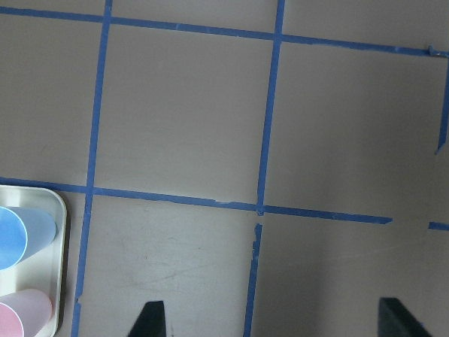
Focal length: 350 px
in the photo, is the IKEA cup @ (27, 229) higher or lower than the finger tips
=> higher
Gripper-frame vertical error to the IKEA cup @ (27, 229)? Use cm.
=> 2.6 down
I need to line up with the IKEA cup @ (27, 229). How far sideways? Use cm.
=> 26.7 left
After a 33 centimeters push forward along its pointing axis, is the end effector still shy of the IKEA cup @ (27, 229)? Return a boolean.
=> false
